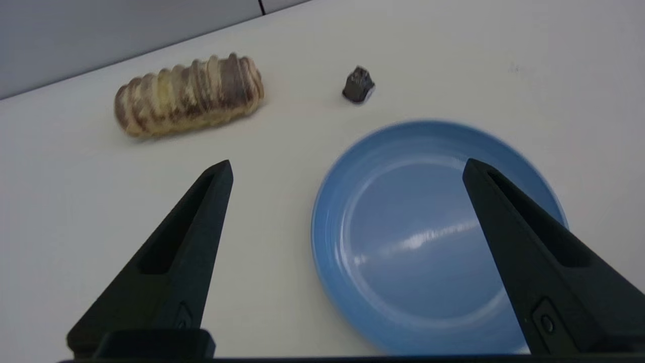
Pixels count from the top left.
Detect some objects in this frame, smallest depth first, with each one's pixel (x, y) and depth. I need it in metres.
- blue plate: [400, 247], 0.277 m
- brown striped bread roll: [215, 91], 0.318 m
- small black object: [359, 85], 0.324 m

